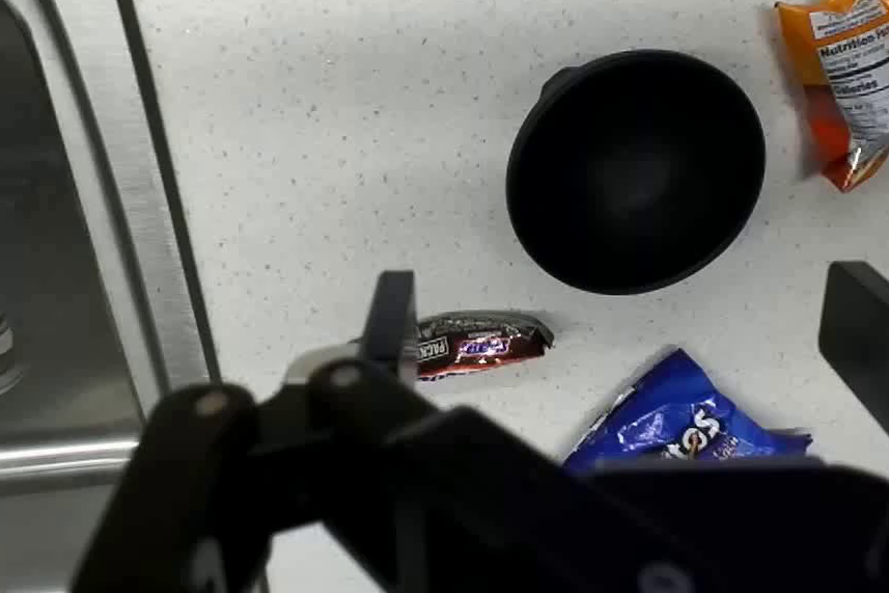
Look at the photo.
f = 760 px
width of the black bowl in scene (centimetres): 11.9
